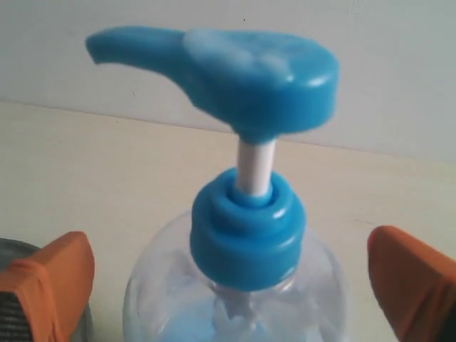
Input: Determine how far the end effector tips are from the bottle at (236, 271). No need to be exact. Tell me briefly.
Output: 0.02 metres away.
